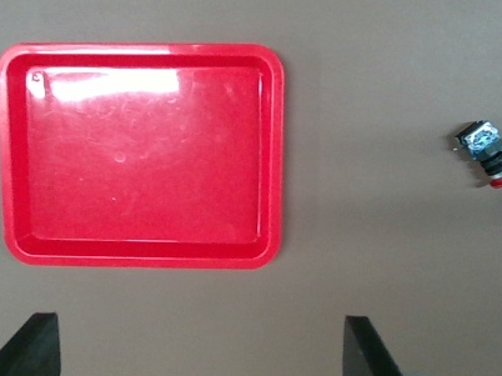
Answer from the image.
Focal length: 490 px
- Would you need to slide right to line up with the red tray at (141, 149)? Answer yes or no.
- no
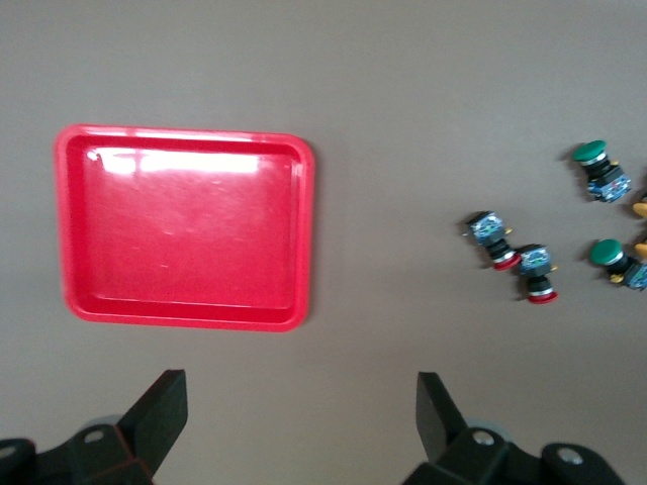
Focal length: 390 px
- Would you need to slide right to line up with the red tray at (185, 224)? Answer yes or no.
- no
